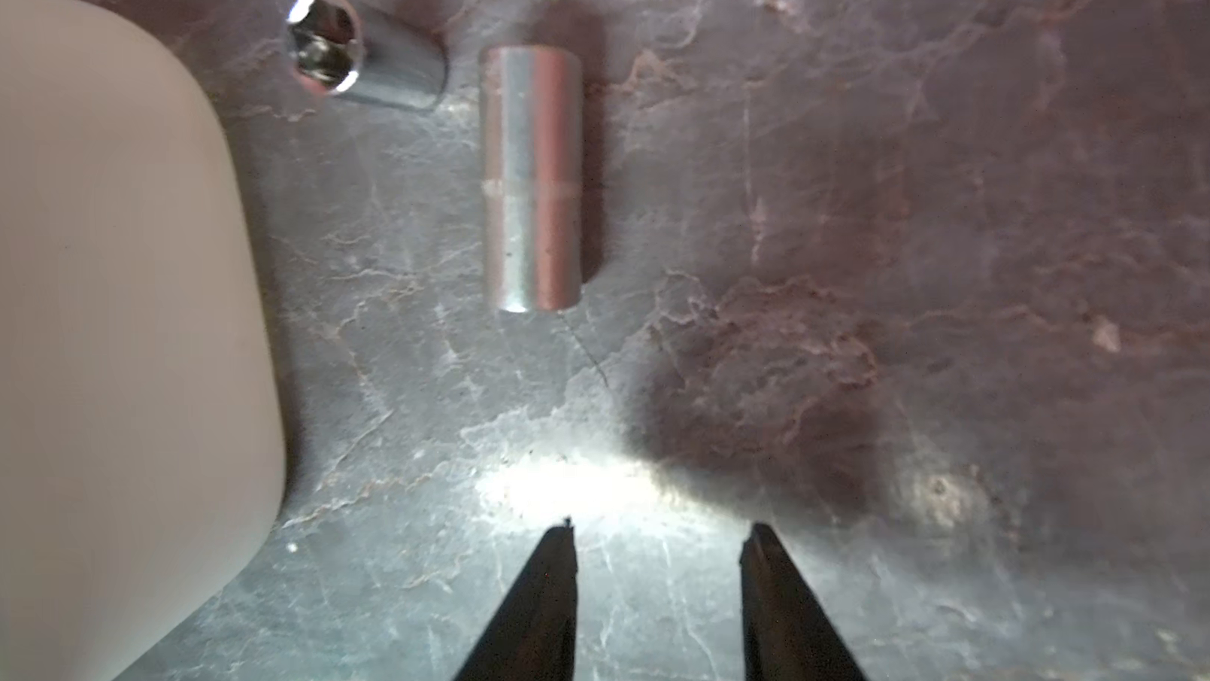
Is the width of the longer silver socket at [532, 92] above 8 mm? yes
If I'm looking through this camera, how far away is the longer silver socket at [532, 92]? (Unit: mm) about 92 mm
